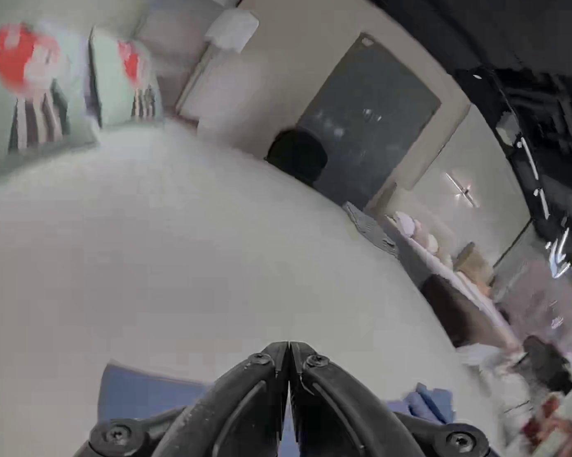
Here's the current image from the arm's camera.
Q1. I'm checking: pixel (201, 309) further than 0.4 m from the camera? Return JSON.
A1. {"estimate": false}

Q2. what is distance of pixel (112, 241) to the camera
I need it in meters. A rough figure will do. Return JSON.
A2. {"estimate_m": 0.3}

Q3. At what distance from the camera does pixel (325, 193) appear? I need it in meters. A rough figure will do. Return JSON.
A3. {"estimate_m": 3.1}

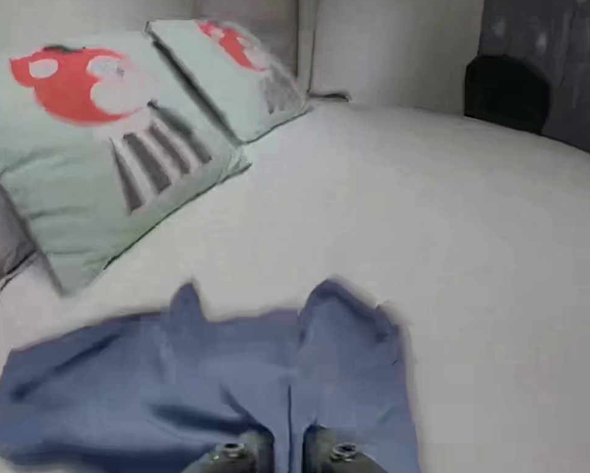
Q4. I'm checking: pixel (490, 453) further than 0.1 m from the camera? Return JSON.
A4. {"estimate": true}

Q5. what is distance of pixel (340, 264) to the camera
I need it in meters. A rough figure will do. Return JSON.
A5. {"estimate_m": 0.4}

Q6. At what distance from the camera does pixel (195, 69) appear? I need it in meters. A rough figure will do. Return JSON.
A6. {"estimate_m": 0.8}

